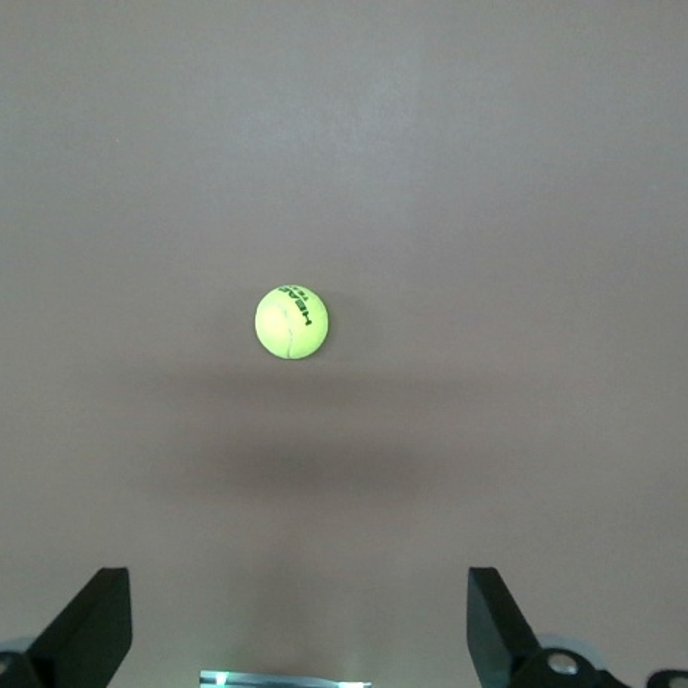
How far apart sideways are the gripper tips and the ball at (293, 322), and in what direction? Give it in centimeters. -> 2.8 cm left, roughly.
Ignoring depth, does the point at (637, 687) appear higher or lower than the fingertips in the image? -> The point at (637, 687) is lower in the image.
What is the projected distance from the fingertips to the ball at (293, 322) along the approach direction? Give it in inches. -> 13.3 in or so.
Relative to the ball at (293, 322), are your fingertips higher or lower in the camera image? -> The fingertips are lower in the camera image.
